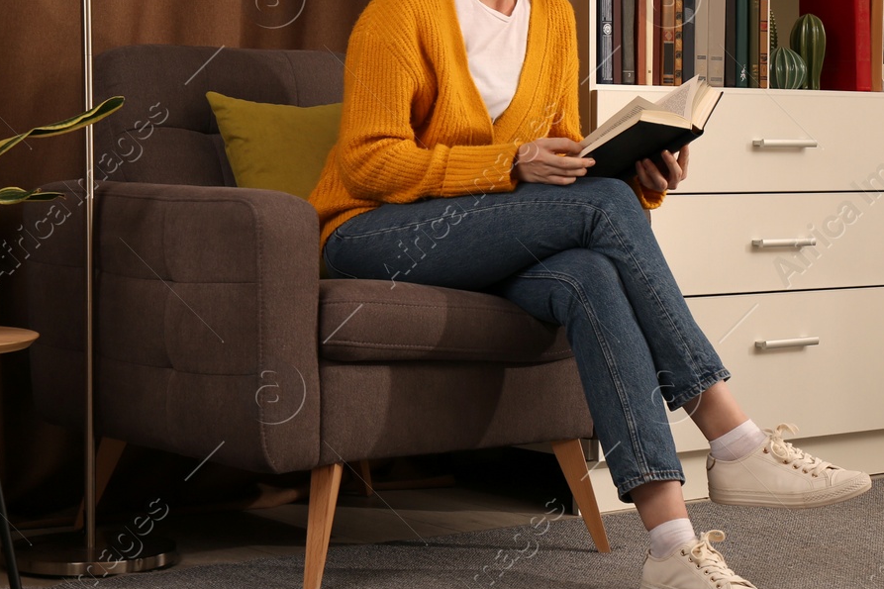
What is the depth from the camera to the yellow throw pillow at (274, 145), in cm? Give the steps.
Opposite edges: (209, 104), (342, 104)
True size across the view: about 20.7 cm
Size in the image = 342 - 209 = 133 px
Focal length: about 1630 px
Distance = focal length * true size / size in the image = 1630 * 20.7 / 133 = 253.7 cm
